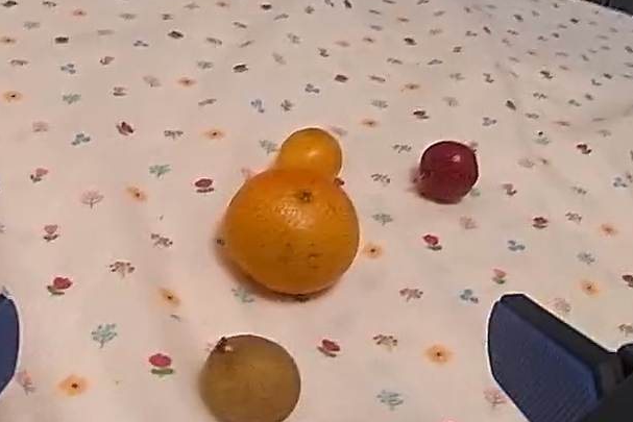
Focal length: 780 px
Given the round brown fruit and the orange, the farther one from the lens is the orange.
The orange is approximately 1.7 inches in width.
The distance separating the round brown fruit seen at column 249, row 383 and the orange seen at column 291, row 233 is roughly 2.1 inches.
